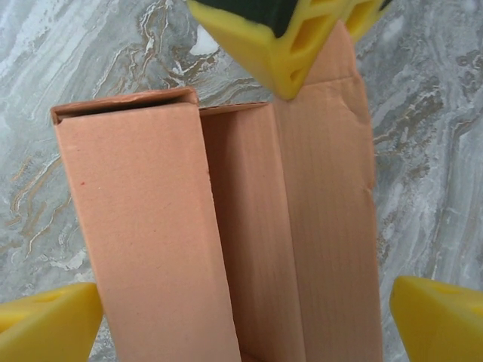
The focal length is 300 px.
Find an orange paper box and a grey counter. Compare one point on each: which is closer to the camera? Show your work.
Orange paper box: at (151, 226), depth ≈ 8.8 cm
Grey counter: at (68, 53), depth ≈ 17.1 cm
Comparison: 8.8 < 17.1
Closer: orange paper box
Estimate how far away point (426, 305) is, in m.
0.077
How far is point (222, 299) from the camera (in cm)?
10.0
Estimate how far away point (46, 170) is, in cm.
17.2
